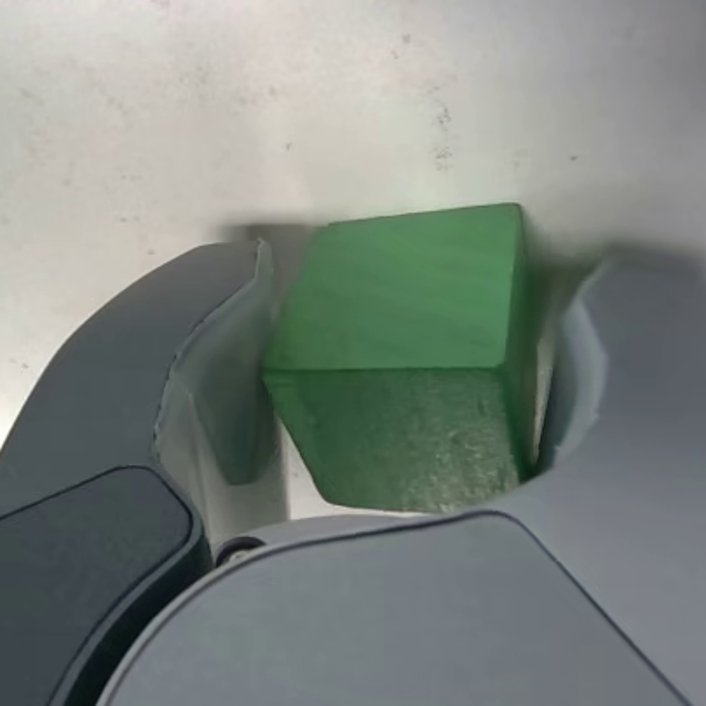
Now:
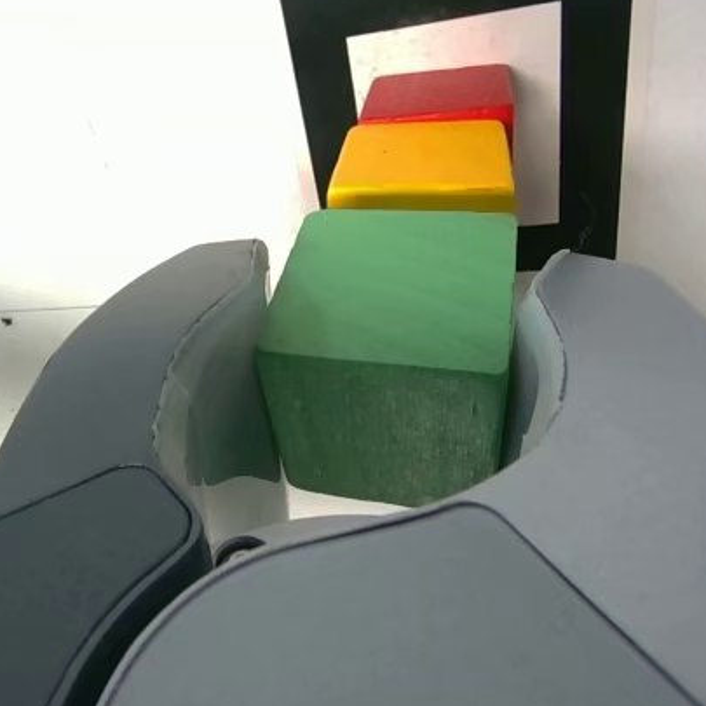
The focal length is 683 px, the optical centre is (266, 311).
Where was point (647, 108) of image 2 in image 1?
out of view
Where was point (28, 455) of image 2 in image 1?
on the gripper
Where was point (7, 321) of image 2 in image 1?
out of view
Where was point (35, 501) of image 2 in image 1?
on the gripper
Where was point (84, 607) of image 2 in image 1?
on the gripper
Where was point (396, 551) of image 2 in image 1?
on the gripper
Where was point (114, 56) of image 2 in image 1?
out of view
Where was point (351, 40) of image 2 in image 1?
out of view
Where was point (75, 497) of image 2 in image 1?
on the gripper
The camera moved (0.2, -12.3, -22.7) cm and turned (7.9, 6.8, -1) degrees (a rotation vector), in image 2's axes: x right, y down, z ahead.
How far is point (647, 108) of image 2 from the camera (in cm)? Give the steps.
In image 1: out of view, so can't triangulate
Depth by eye ≈ 20.0 cm
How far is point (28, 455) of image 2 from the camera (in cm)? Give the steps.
In image 1: it moves with the camera, so can't triangulate
Depth by eye ≈ 8.1 cm
